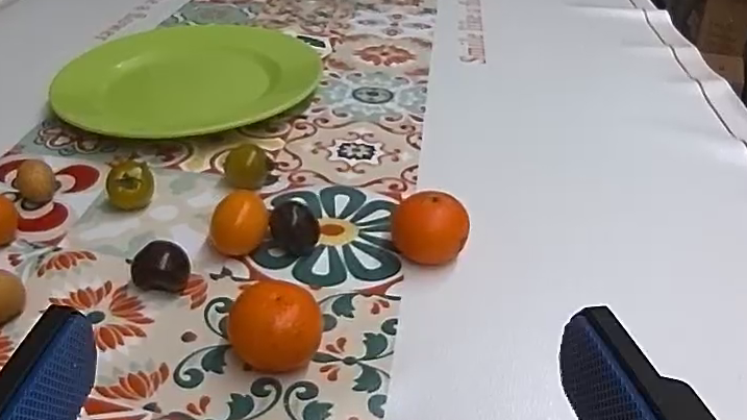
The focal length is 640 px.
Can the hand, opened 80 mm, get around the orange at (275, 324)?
yes

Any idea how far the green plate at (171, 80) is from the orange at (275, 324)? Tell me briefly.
314 mm

